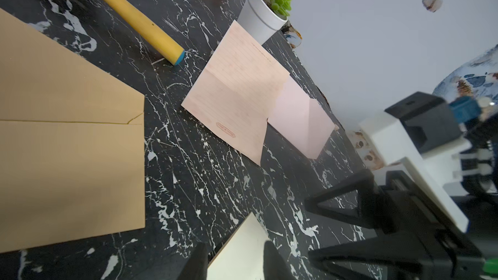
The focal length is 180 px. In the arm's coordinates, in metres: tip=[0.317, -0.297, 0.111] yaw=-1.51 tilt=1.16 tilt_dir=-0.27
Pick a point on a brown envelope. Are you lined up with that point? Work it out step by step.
Brown envelope: at (58, 157)
Going straight down, the gripper lands at: (170, 261)
Error right in the picture ≈ -0.103 m
Error up in the picture ≈ 0.064 m
Picture right, in the arm's axes = (cos(yaw), sin(yaw)) = (cos(-1.51), sin(-1.51)) = (0.061, -0.998)
Picture up, in the arm's axes = (-sin(yaw), cos(yaw)) = (0.998, 0.061)
Move = error right · picture right + error up · picture up = -0.103 · (0.061, -0.998) + 0.064 · (0.998, 0.061) = (0.058, 0.107) m
Target = tip + move = (0.317, -0.297) + (0.058, 0.107) = (0.375, -0.190) m
Length of the move = √(0.058² + 0.107²) = 0.122 m
Lined up (within 0.02 m)? 0.122 ≥ 0.02, so no
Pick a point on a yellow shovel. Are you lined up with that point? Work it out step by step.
Yellow shovel: at (141, 23)
Going straight down, the gripper lands at: (170, 261)
Error right in the picture ≈ -0.091 m
Error up in the picture ≈ 0.229 m
Picture right, in the arm's axes = (cos(yaw), sin(yaw)) = (cos(-1.51), sin(-1.51)) = (0.061, -0.998)
Picture up, in the arm's axes = (-sin(yaw), cos(yaw)) = (0.998, 0.061)
Move = error right · picture right + error up · picture up = -0.091 · (0.061, -0.998) + 0.229 · (0.998, 0.061) = (0.223, 0.105) m
Target = tip + move = (0.317, -0.297) + (0.223, 0.105) = (0.540, -0.192) m
Length of the move = √(0.223² + 0.105²) = 0.246 m
Lined up (within 0.02 m)? 0.246 ≥ 0.02, so no
